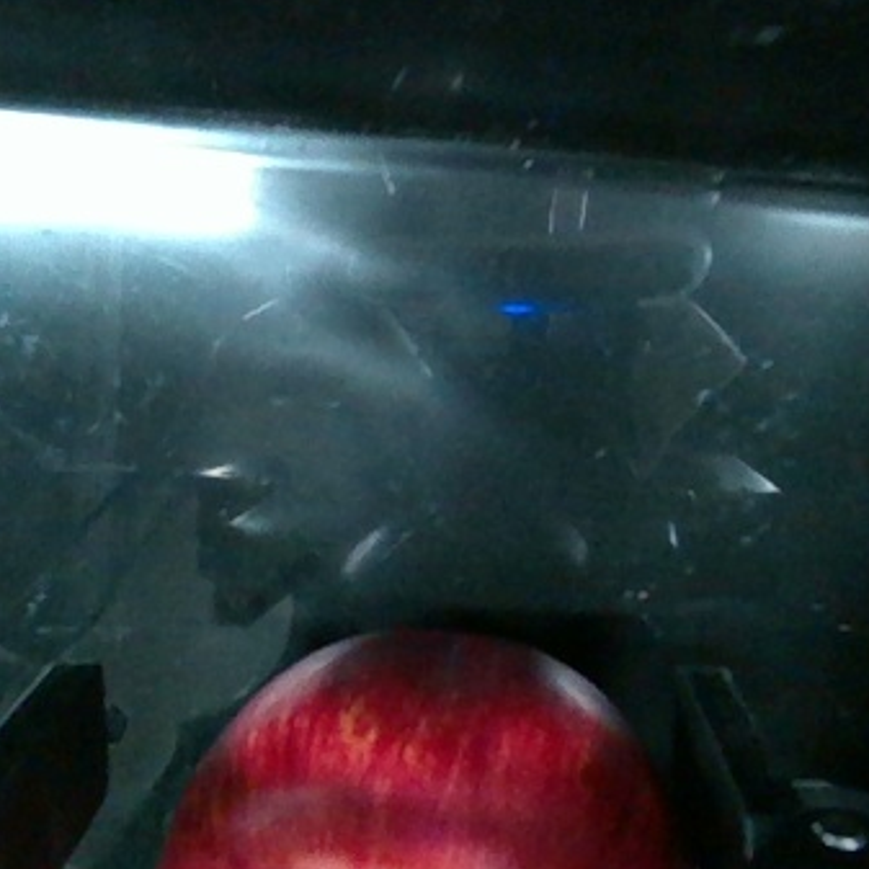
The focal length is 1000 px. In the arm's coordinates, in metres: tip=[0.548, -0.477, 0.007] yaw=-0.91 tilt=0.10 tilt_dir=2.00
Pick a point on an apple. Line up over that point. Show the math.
Apple: at (424, 792)
Where the gripper would land: (398, 699)
Error right in the picture ~ 0.013 m
Error up in the picture ~ 0.017 m (measured in the arm's xy plane; from this camera angle, the point appears below the landing spot)
Picture right, in the arm's axes = (cos(yaw), sin(yaw)) = (cos(-0.91), sin(-0.91)) = (0.614, -0.790)
Picture up, in the arm's axes = (-sin(yaw), cos(yaw)) = (0.790, 0.614)
Move = error right * picture right + error up * picture up = 0.013 * (0.614, -0.790) + 0.017 * (0.790, 0.614) = (0.021, 0.000) m
Goal = tip + move = (0.548, -0.477) + (0.021, 0.000) = (0.569, -0.477) m
Length of the move = sqrt(0.021**2 + 0.000**2) = 0.021 m
Lined up to begin with (within 0.02 m)? 0.021 >= 0.02, so no
